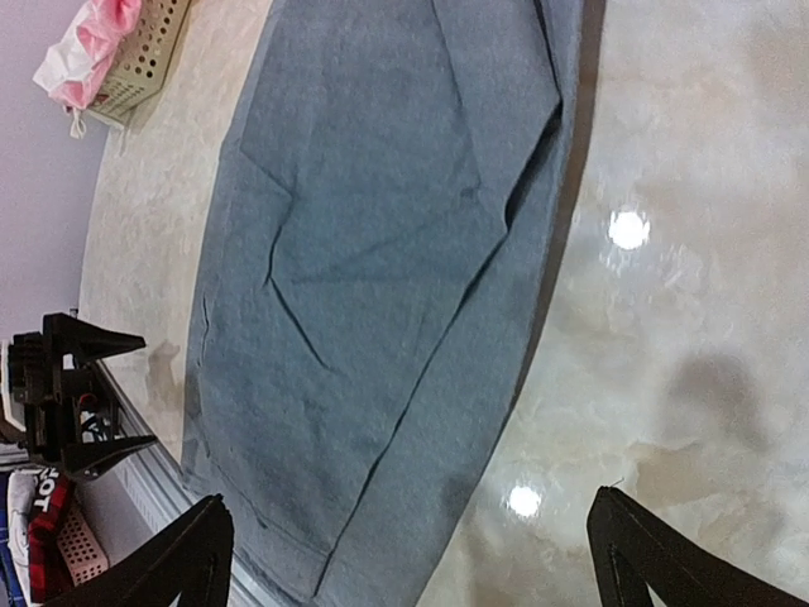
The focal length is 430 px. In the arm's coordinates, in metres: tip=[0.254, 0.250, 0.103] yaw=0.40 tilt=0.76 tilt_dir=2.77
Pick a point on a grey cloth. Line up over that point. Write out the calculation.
Grey cloth: at (397, 144)
Spot straight below the gripper: (536, 437)
Error right in the image ≈ -0.055 m
Error up in the image ≈ 0.134 m
Image right, in the arm's axes = (cos(yaw), sin(yaw)) = (cos(0.40), sin(0.40)) = (0.921, 0.389)
Image up, in the arm's axes = (-sin(yaw), cos(yaw)) = (-0.389, 0.921)
Move = error right · image right + error up · image up = -0.055 · (0.921, 0.389) + 0.134 · (-0.389, 0.921) = (-0.103, 0.102) m
Goal = tip + move = (0.254, 0.250) + (-0.103, 0.102) = (0.151, 0.352) m
Distance to move = √((-0.103)² + 0.102²) = 0.145 m
Already lined up (within 0.02 m)? 0.145 ≥ 0.02, so no
